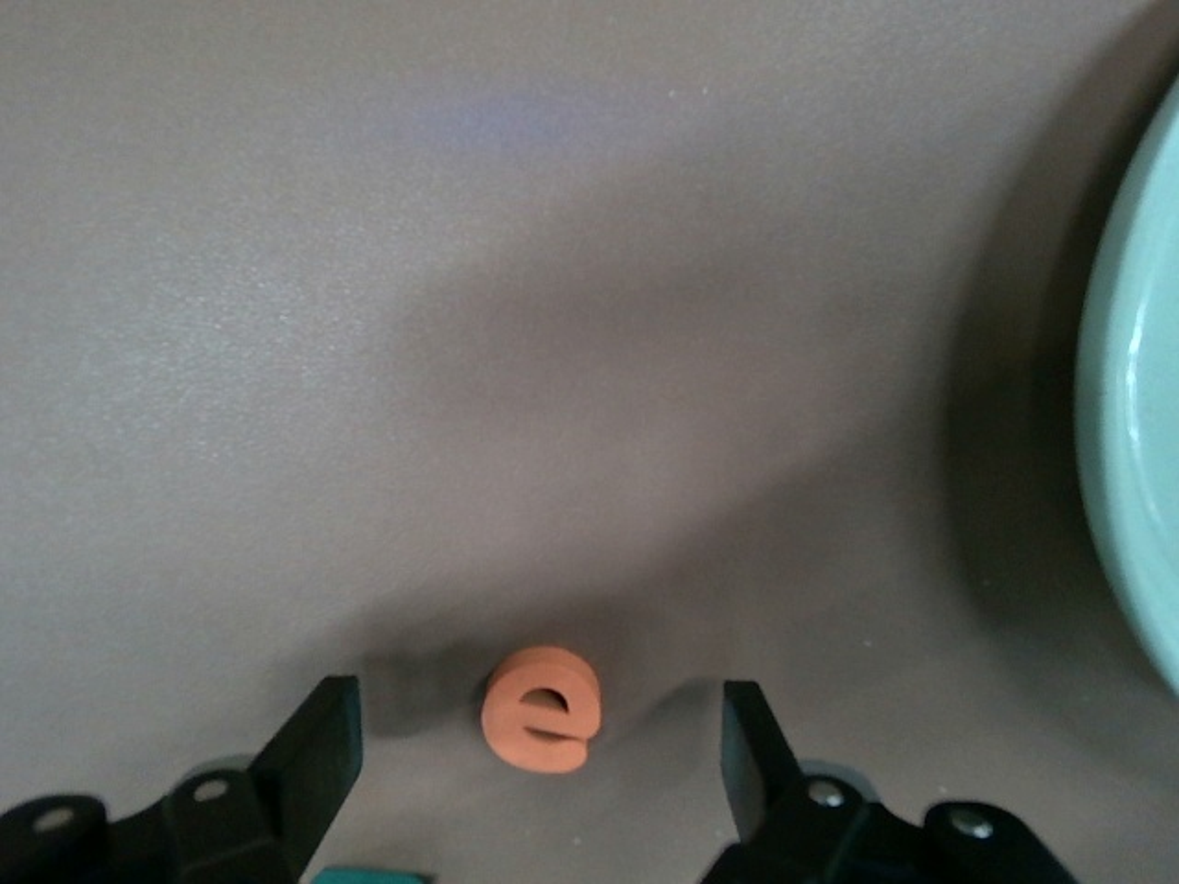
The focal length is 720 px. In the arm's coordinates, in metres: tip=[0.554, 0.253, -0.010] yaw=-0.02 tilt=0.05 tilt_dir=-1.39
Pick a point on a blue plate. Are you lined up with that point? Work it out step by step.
Blue plate: at (1128, 363)
Going straight down, the gripper lands at: (547, 704)
Error right in the picture ≈ 0.101 m
Error up in the picture ≈ 0.078 m
Picture right, in the arm's axes = (cos(yaw), sin(yaw)) = (cos(-0.02), sin(-0.02)) = (1.000, -0.020)
Picture up, in the arm's axes = (-sin(yaw), cos(yaw)) = (0.020, 1.000)
Move = error right × picture right + error up × picture up = 0.101 × (1.000, -0.020) + 0.078 × (0.020, 1.000) = (0.103, 0.076) m
Target = tip + move = (0.554, 0.253) + (0.103, 0.076) = (0.657, 0.329) m
Distance to move = √(0.103² + 0.076²) = 0.128 m
Lined up (within 0.02 m)? 0.128 ≥ 0.02, so no
